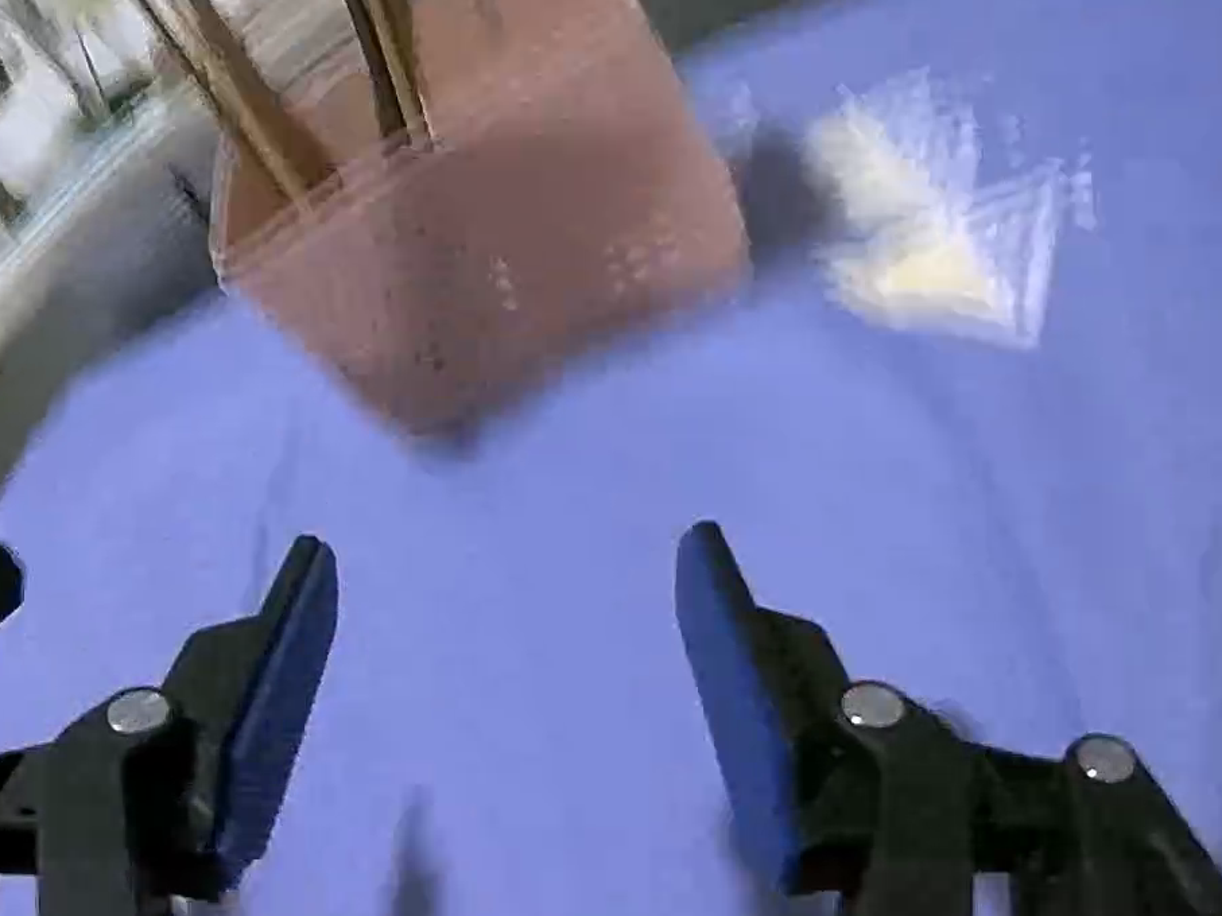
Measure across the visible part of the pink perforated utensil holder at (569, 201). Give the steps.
Actual size: about 16.0 cm
Edges: (249, 301), (678, 78)
Size in the image = sqrt((678 - 249)^2 + (301 - 78)^2) = 483 px
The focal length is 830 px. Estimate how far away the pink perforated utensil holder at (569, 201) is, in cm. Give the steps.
Depth = focal length * actual size / size in the image = 830 * 16.0 / 483 = 27.5 cm
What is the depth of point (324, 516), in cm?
32.2
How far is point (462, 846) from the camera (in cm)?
19.2
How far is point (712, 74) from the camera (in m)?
0.396
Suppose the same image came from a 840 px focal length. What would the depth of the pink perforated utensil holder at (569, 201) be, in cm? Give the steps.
Depth = focal length * actual size / size in the image = 840 * 16.0 / 483 = 27.8 cm
